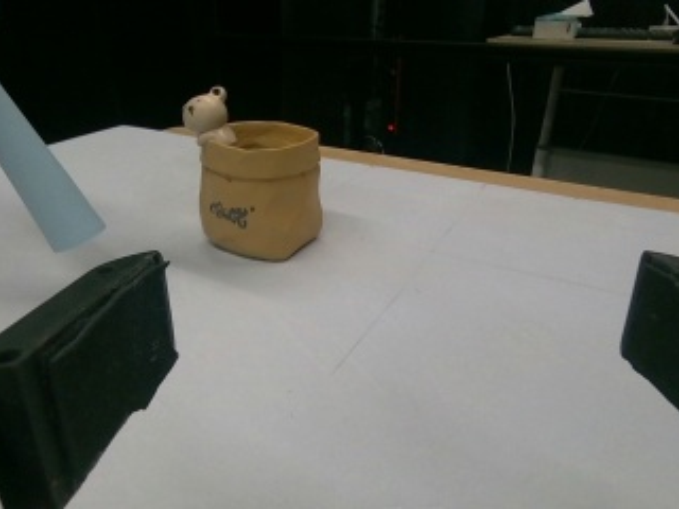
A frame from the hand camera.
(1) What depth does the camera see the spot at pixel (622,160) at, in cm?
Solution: 151 centimetres, roughly.
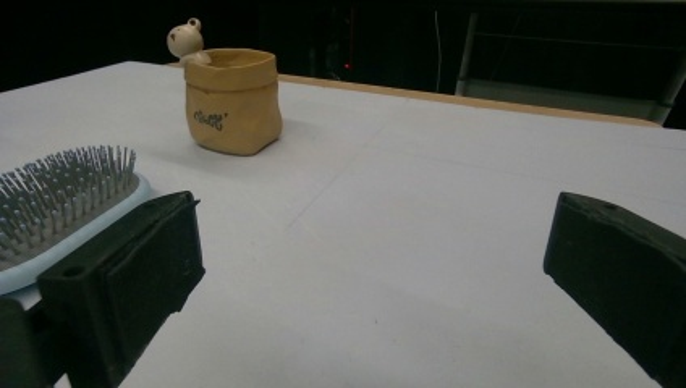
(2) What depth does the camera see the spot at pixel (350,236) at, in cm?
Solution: 22 centimetres, roughly.
